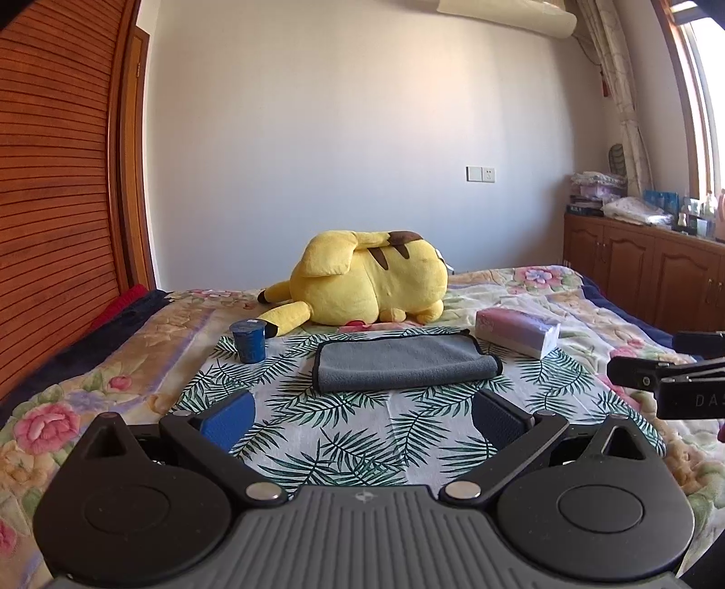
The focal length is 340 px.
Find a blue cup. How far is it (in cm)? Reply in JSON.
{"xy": [248, 340], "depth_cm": 56.8}
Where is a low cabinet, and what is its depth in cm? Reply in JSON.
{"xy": [643, 272], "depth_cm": 116.1}
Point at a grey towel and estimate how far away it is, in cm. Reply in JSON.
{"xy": [403, 361], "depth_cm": 55.6}
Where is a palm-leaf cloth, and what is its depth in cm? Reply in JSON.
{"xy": [362, 435], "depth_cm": 39.3}
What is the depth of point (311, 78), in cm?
147.4
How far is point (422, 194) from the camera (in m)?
1.73
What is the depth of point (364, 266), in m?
0.80
